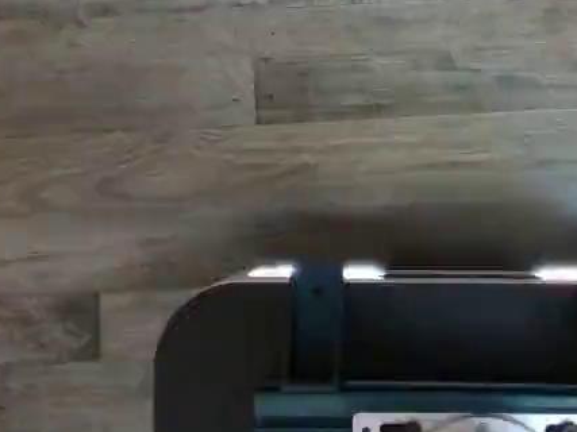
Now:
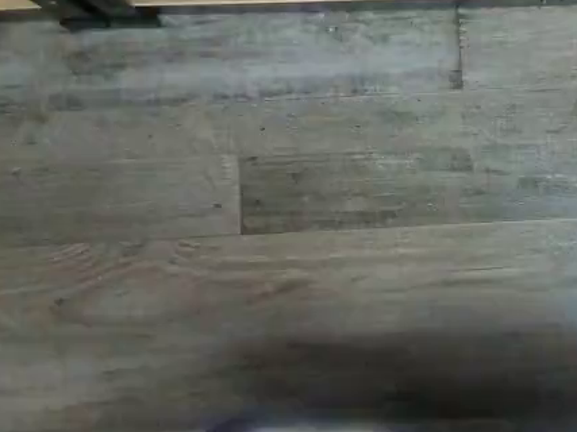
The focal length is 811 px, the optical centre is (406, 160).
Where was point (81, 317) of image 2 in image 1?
[121, 194]
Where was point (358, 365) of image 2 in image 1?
[358, 234]
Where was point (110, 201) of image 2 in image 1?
[142, 96]
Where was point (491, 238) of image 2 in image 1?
[470, 127]
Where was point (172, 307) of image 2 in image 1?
[198, 185]
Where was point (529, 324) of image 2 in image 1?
[502, 199]
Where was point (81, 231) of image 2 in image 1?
[119, 121]
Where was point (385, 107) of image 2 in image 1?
[380, 13]
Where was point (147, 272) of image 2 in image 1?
[177, 156]
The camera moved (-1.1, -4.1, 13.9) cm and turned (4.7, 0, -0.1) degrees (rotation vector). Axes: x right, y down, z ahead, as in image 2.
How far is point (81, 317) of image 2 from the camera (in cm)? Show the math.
Match in image 1: (121, 194)
Lens distortion: small
With the camera's turn undone = (121, 194) rotated by (-4.7, 0, 0.1) degrees = (119, 261)
Parallax in y = 261 - 317 = -56 px
Pixels from centre = 261 - 160 = 101 px
Depth = (focal length * move down - pixels from centre * move ahead) / parallax = (811 * (-4.1) - 101 * 13.9) / (-56) = (-3325.1 - 1403.9) / (-56) = -4729 / (-56) = 84.4 cm
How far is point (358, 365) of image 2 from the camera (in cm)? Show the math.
Match in image 1: (358, 234)
Lens distortion: small
With the camera's turn undone = (358, 234) rotated by (-4.7, 0, 0.1) degrees = (357, 302)
Parallax in y = 302 - 365 = -63 px
Pixels from centre = 302 - 160 = 142 px
Depth = (focal length * move down - pixels from centre * move ahead) / parallax = (811 * (-4.1) - 142 * 13.9) / (-63) = (-3325.1 - 1973.8) / (-63) = -5298.9 / (-63) = 84.1 cm
